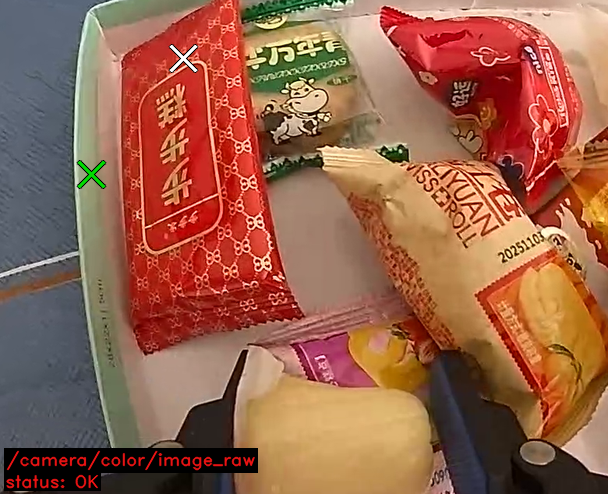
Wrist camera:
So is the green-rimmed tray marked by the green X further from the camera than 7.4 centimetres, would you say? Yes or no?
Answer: Yes.
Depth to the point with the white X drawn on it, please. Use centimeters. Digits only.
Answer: 14.9
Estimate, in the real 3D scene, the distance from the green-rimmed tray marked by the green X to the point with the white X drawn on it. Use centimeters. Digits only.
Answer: 4.9
